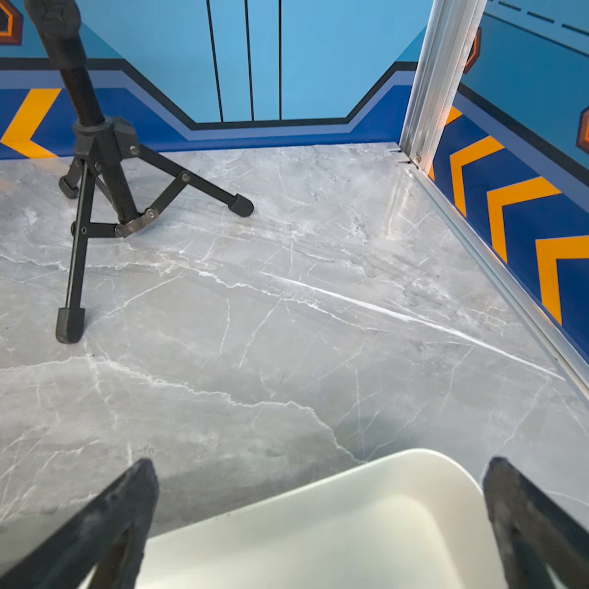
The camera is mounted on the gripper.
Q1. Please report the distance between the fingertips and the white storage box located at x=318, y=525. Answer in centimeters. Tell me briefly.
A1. Measured from the fingertips, the white storage box located at x=318, y=525 is 9 cm away.

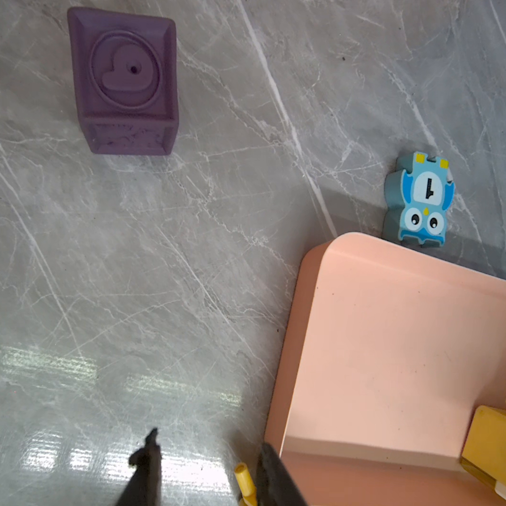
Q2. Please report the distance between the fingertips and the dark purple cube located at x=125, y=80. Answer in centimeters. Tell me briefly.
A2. Measured from the fingertips, the dark purple cube located at x=125, y=80 is 18 cm away.

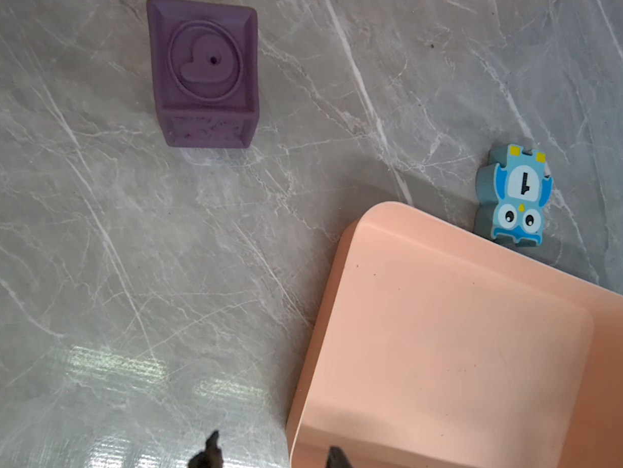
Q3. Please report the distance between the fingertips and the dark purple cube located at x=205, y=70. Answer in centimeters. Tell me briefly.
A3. Measured from the fingertips, the dark purple cube located at x=205, y=70 is 18 cm away.

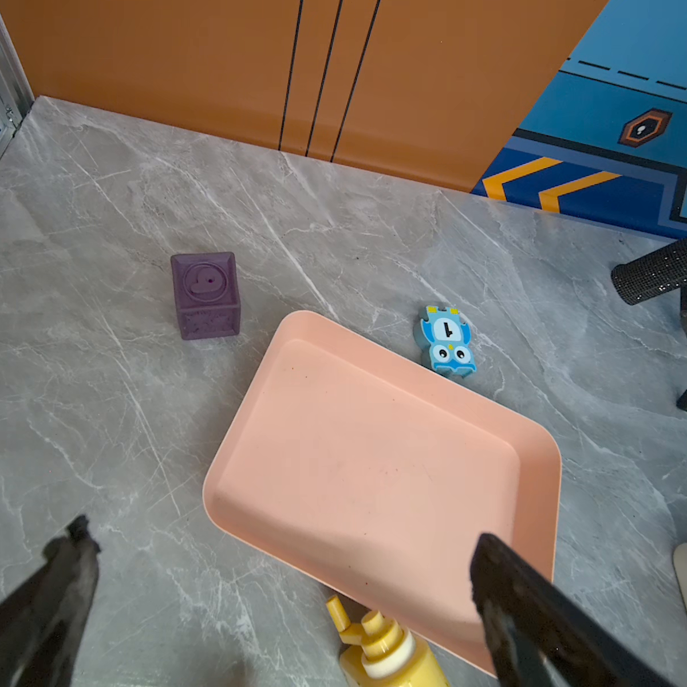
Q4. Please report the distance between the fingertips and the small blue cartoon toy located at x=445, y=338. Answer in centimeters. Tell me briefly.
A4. Measured from the fingertips, the small blue cartoon toy located at x=445, y=338 is 34 cm away.

